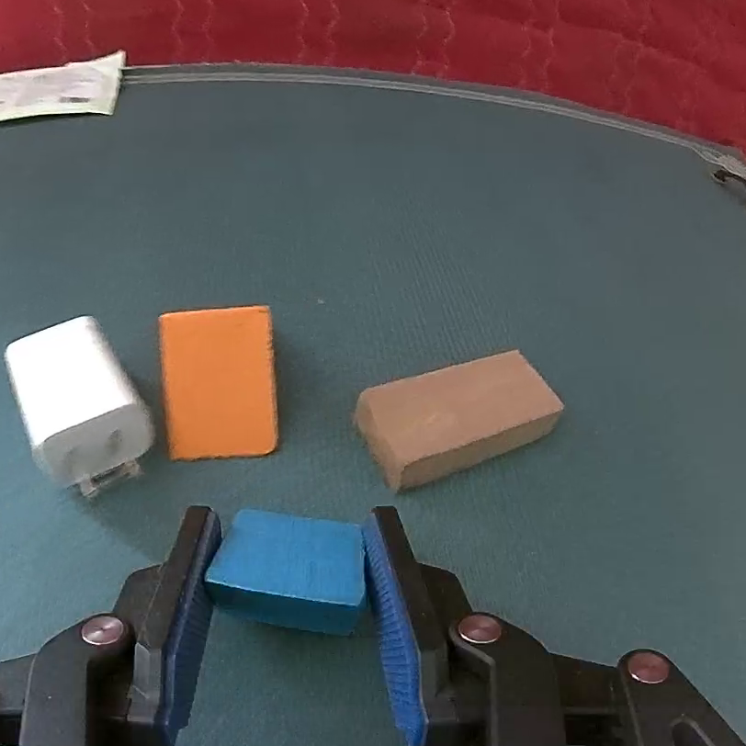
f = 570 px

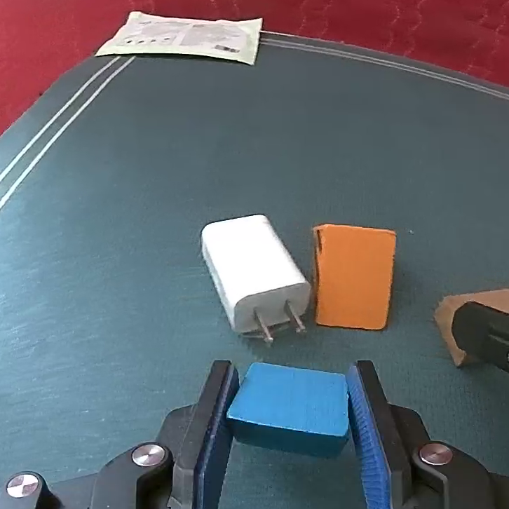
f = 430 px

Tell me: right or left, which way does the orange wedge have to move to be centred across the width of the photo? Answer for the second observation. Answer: Left
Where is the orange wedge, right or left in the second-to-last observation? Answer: Left
